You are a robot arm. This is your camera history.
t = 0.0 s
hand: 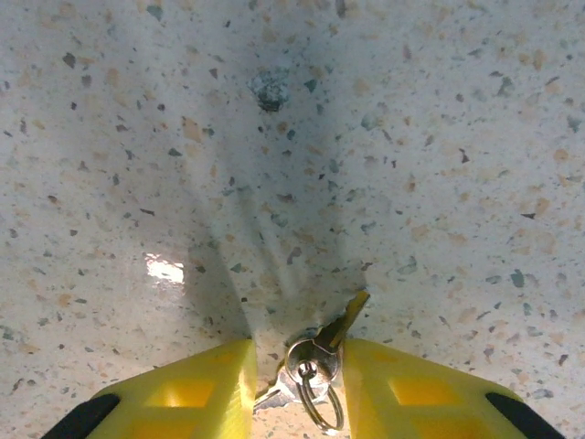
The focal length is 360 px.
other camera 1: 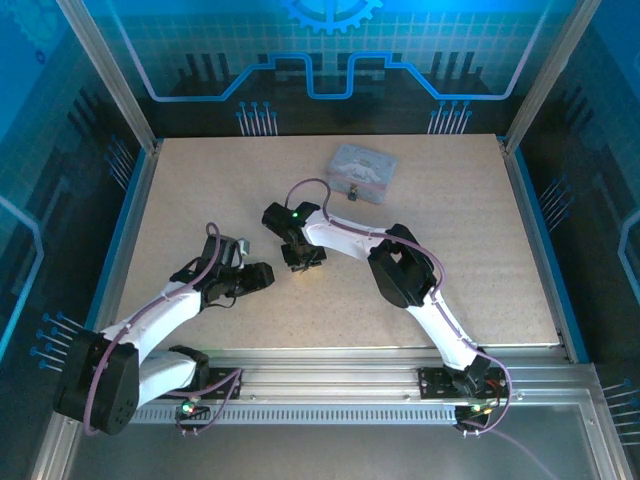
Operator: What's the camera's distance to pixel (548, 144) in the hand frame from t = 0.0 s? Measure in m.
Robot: about 0.075 m
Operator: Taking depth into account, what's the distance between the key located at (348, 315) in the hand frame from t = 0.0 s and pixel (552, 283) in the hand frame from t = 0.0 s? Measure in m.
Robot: about 0.050 m
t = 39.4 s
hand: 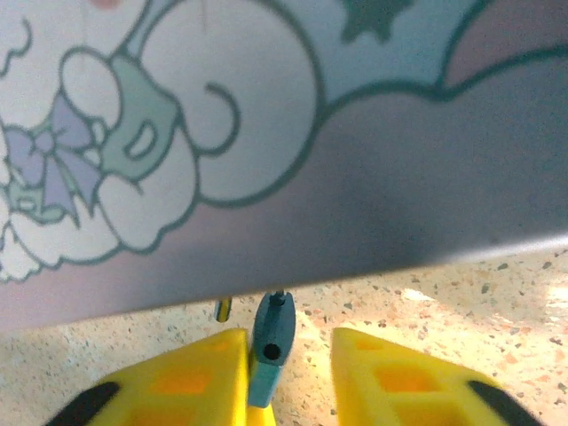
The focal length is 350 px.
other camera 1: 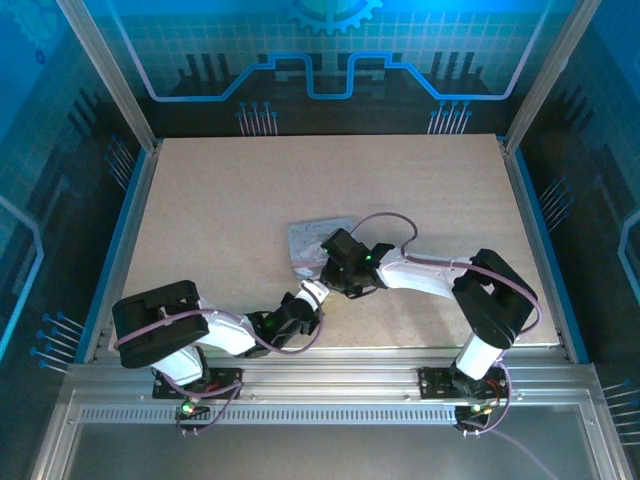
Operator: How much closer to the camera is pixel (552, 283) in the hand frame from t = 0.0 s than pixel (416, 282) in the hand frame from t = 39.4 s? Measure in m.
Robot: 0.021 m
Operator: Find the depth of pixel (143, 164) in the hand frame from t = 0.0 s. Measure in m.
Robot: about 0.077 m
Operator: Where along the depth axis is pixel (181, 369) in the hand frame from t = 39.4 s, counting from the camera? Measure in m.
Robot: about 0.071 m
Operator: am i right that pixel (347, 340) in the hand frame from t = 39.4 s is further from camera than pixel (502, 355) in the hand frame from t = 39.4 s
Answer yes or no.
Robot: no
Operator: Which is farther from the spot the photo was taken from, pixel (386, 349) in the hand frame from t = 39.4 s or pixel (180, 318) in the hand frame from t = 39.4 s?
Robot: pixel (180, 318) in the hand frame from t = 39.4 s
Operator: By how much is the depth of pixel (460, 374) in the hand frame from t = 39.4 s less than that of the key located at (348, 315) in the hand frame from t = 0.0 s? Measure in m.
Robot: 0.025 m
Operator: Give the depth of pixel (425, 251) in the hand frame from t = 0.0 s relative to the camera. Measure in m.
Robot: about 0.084 m
